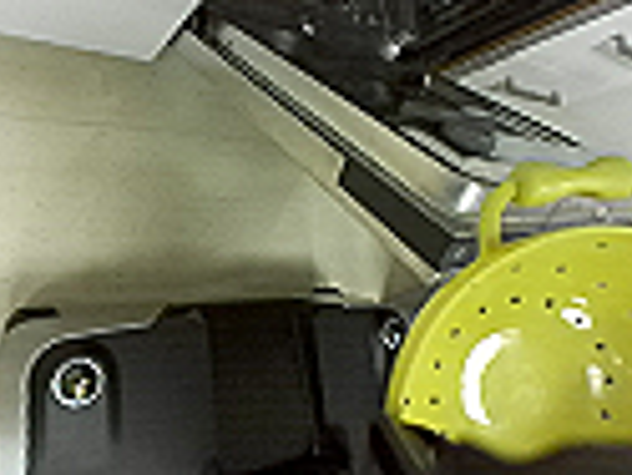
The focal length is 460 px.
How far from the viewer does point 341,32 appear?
1.029 metres

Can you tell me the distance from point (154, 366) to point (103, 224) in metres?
0.363

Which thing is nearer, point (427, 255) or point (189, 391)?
point (427, 255)

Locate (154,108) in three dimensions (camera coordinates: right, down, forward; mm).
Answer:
(-327, -261, 925)

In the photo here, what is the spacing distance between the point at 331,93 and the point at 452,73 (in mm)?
637

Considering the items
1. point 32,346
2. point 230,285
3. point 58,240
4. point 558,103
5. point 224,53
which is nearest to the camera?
point 32,346

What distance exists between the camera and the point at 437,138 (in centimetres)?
42.5

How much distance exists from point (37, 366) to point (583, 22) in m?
1.025

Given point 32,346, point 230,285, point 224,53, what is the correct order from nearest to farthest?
point 32,346 → point 224,53 → point 230,285

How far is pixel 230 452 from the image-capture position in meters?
0.665

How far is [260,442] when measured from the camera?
69.4 centimetres

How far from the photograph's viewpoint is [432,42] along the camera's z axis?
41.07 inches

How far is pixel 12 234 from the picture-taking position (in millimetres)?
768

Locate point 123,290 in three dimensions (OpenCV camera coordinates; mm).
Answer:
(-361, 100, 860)

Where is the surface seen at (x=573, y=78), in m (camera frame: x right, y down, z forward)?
(0.619, -0.383, 1.105)

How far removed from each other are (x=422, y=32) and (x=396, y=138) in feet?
2.575

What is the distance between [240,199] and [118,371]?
1.708 ft

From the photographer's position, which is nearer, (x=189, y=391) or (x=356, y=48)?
(x=189, y=391)

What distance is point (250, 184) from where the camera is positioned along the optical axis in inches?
41.17

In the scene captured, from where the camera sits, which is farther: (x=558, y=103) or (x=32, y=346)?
(x=558, y=103)

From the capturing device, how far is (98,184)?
2.796 feet

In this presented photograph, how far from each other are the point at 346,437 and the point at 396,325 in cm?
22.3

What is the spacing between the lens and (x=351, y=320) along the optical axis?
2.697 ft
